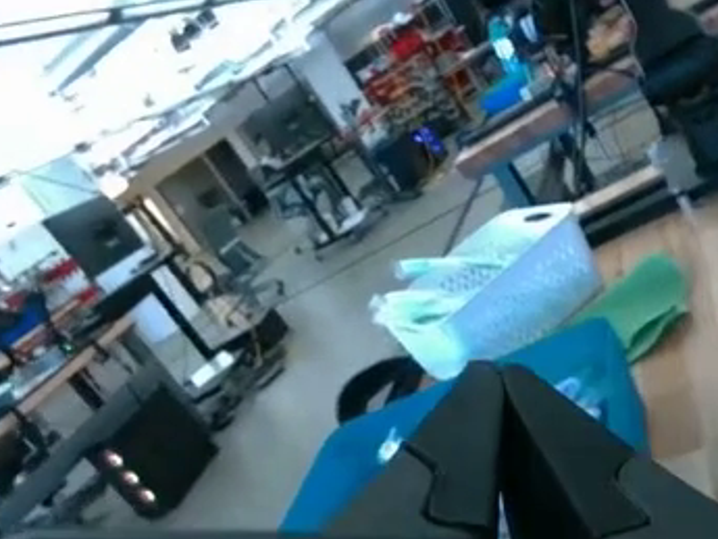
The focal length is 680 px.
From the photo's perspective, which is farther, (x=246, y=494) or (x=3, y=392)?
(x=3, y=392)

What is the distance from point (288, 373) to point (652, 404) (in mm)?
4057

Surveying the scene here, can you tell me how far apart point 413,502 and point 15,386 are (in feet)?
13.497

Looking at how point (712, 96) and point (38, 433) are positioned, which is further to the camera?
point (38, 433)

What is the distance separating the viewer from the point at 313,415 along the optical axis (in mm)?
3504

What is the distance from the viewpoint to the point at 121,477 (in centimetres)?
352.5

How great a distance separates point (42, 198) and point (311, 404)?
268.6cm

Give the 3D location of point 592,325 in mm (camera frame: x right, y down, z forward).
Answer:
(160, 39, 445)

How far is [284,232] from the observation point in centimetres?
591.6

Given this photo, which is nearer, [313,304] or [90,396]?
[90,396]

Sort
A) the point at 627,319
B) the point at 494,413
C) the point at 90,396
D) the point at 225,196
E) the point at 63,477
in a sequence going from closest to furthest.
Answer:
the point at 494,413
the point at 627,319
the point at 63,477
the point at 90,396
the point at 225,196

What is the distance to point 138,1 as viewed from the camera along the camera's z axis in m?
5.035

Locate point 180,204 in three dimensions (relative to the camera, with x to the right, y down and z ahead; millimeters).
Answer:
(-1401, -508, 5588)

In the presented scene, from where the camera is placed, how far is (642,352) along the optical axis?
1.624 feet

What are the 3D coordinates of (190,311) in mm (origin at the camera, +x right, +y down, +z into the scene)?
(-1231, 315, 5184)

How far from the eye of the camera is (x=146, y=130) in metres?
5.514

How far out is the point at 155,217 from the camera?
5.417m

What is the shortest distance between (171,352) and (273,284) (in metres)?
1.160

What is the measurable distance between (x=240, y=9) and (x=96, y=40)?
1.089m

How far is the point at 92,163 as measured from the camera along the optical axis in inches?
209.44

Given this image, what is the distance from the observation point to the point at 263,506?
2898 mm

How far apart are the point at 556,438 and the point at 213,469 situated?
387.5 centimetres

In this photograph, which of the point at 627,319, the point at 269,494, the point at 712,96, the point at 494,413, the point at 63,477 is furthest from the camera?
the point at 63,477
